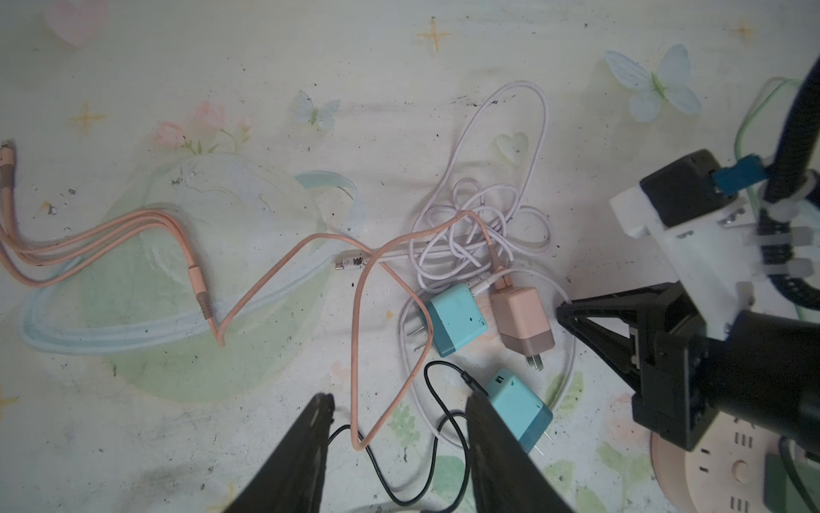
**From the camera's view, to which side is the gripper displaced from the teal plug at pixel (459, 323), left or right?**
Left

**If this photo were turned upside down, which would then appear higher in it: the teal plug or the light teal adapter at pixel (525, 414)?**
The light teal adapter

